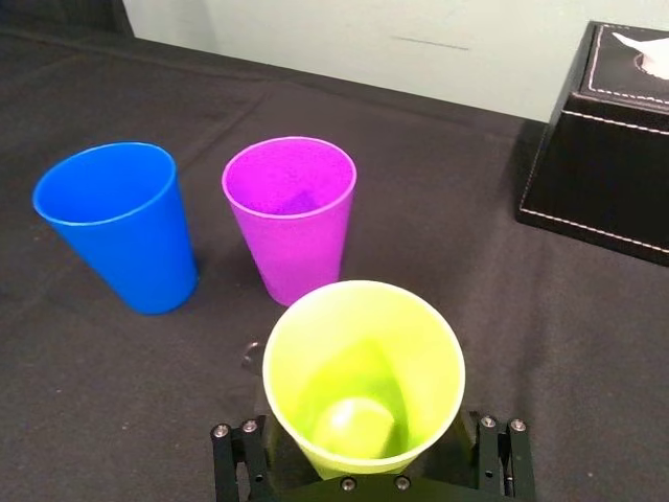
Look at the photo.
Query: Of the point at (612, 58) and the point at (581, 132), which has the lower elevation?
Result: point at (581, 132)
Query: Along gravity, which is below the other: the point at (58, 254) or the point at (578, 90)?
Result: point at (58, 254)
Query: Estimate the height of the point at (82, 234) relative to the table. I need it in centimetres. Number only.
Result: 7.6
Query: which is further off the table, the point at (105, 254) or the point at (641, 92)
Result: point at (641, 92)
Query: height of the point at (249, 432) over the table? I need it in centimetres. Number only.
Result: 6.5
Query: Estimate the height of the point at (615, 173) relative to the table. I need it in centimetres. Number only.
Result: 5.6
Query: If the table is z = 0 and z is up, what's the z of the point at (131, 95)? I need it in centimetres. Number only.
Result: 0.0
